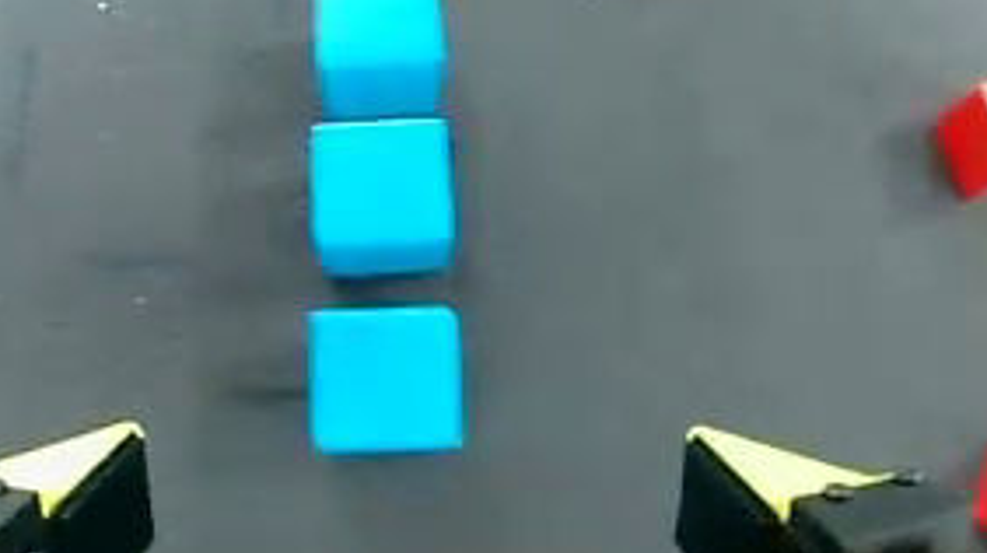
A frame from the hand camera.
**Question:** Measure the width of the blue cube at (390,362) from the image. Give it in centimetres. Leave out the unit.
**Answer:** 3.2

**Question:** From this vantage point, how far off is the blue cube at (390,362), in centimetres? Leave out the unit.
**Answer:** 15.3

